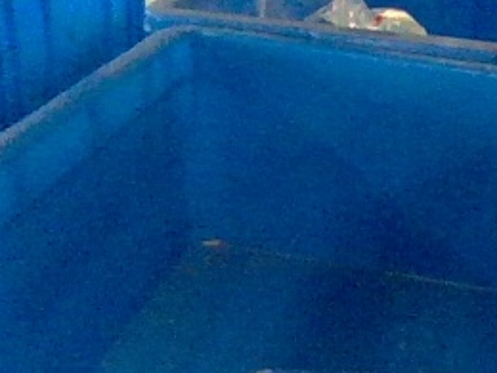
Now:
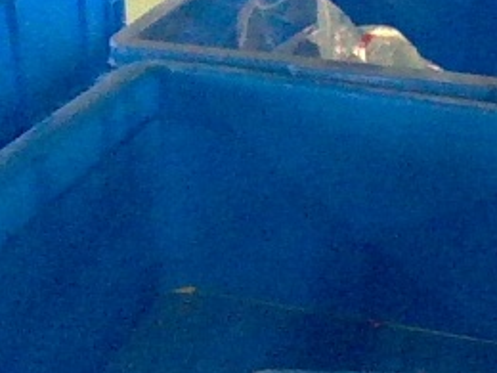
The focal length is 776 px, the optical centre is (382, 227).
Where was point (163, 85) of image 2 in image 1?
[195, 48]
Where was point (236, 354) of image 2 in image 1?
[260, 298]
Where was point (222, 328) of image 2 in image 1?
[247, 275]
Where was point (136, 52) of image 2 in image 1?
[171, 19]
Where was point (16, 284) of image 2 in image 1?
[70, 215]
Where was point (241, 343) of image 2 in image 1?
[265, 289]
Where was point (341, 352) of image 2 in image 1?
[357, 298]
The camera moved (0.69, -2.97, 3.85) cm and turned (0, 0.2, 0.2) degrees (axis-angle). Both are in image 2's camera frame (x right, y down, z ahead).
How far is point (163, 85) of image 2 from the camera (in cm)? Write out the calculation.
Same point in image 1: (195, 48)
Lens distortion: small
With the camera's turn undone = (195, 48) rotated by (0, -0.2, -0.2) degrees = (192, 49)
Disparity in y = 49 - 85 = -36 px
Pixels from centre = 49 - 227 = -178 px
Depth = (focal length × move down - pixels from centre × move ahead) / disparity = (776 × (-2.97) - (-178) × 3.85) / (-36) = (-2304.72 - (-685.3)) / (-36) = -1619.42 / (-36) = 45.0 cm
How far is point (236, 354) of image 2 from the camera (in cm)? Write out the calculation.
Same point in image 1: (260, 298)
Lens distortion: small
With the camera's turn undone = (260, 298) rotated by (0, -0.2, -0.2) degrees = (257, 298)
Disparity in y = 298 - 354 = -56 px
Pixels from centre = 298 - 227 = 71 px
Depth = (focal length × move down - pixels from centre × move ahead) / disparity = (776 × (-2.97) - 71 × 3.85) / (-56) = (-2304.72 - 273.35) / (-56) = -2578.07 / (-56) = 46.0 cm
